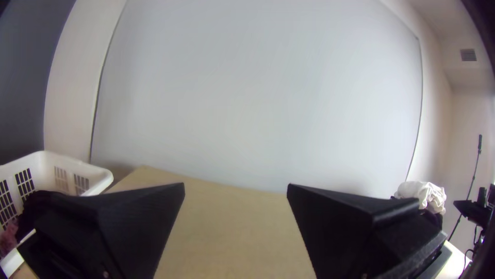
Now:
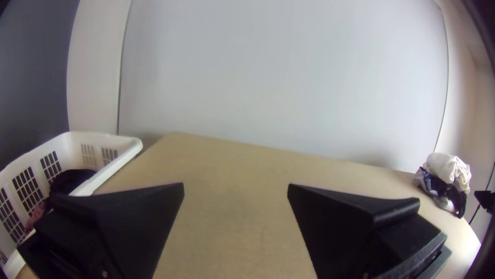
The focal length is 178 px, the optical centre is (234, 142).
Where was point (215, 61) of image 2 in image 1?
[188, 98]
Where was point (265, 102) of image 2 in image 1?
[233, 141]
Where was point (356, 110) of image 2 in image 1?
[323, 148]
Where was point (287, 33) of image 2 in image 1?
[260, 73]
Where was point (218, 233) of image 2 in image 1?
[183, 270]
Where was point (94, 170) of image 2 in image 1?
[66, 195]
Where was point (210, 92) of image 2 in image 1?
[180, 129]
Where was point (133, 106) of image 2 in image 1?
[106, 135]
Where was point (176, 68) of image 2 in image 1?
[149, 102]
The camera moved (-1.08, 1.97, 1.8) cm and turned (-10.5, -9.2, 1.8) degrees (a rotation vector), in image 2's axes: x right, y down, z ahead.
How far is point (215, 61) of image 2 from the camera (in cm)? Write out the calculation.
Same point in image 1: (188, 98)
Lens distortion: too large to triangulate
Depth by eye ≈ 58.7 cm
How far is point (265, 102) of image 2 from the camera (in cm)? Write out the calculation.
Same point in image 1: (233, 141)
Lens distortion: small
Corrected for the turn = (233, 141) rotated by (10.5, 9.2, -1.8) degrees = (262, 107)
Shift in y = 107 − 102 = 5 px, too small to triangulate
Depth by eye ≈ 62.8 cm
